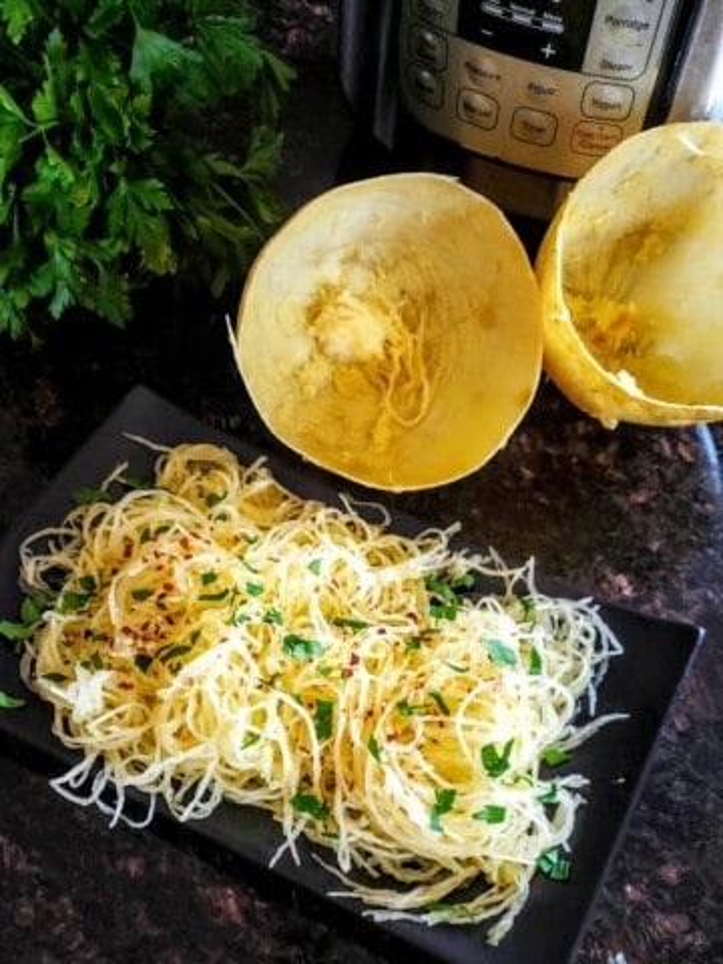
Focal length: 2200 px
How far away from the viewer does pixel <179, 679> sit, in cm? -> 76.7 cm
In this picture, how far from the camera is pixel <645, 689>, in cm? -> 78.7 cm
The spaghetti squash noodle at <318, 681> and the yellow squash flesh at <392, 330>: distance, in cm? -> 16.8 cm
The yellow squash flesh at <392, 330> or pixel <89, 715>, which one's closer? -> Pixel <89, 715>
Judging from the image, how far is pixel <645, 689> from pixel <179, 679>, in cm? -> 16.6 cm
What is the true 3D distance from pixel <593, 95> to pixel <89, 715>, in cm? -> 30.6 cm
What distance is the spaghetti squash noodle at <318, 681> from the camera at, in cm? -> 77.6 cm
Tell me the distance from the viewpoint to pixel <593, 95>. Report lengths in cm. -> 84.4 cm
